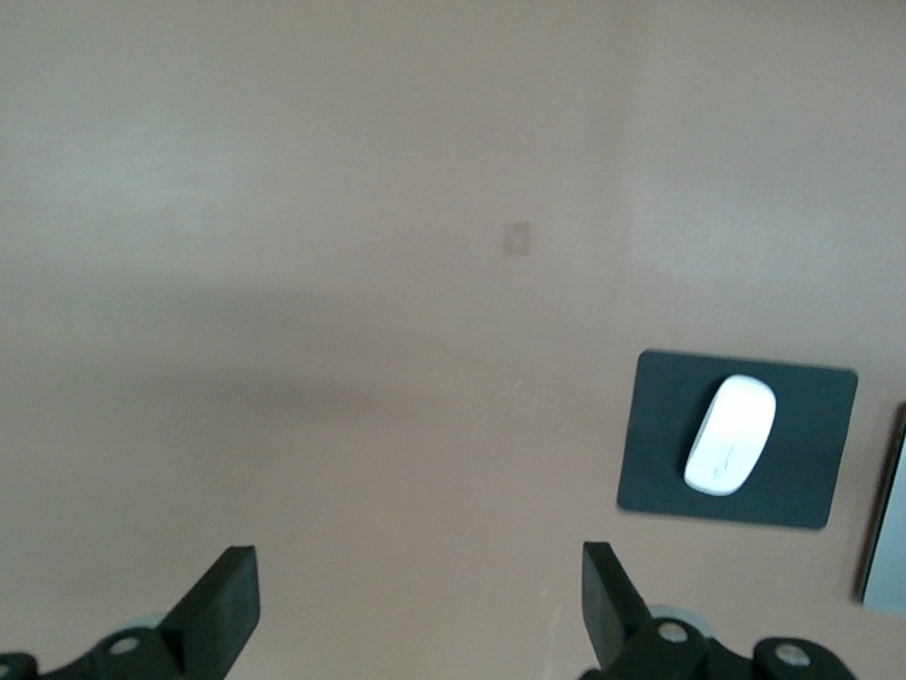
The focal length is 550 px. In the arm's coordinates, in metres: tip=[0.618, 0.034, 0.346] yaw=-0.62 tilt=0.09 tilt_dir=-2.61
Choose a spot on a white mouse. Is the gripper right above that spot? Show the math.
White mouse: at (734, 431)
Where the gripper would land: (460, 347)
Error right in the image ≈ 0.247 m
Error up in the image ≈ -0.078 m
Image right, in the arm's axes = (cos(yaw), sin(yaw)) = (cos(-0.62), sin(-0.62)) = (0.814, -0.581)
Image up, in the arm's axes = (-sin(yaw), cos(yaw)) = (0.581, 0.814)
Move = error right * image right + error up * image up = 0.247 * (0.814, -0.581) + (-0.078) * (0.581, 0.814) = (0.156, -0.207) m
Goal = tip + move = (0.618, 0.034) + (0.156, -0.207) = (0.774, -0.173) m
Length of the move = sqrt(0.156^2 + (-0.207)^2) = 0.259 m
Lined up (within 0.02 m)? 0.259 >= 0.02, so no
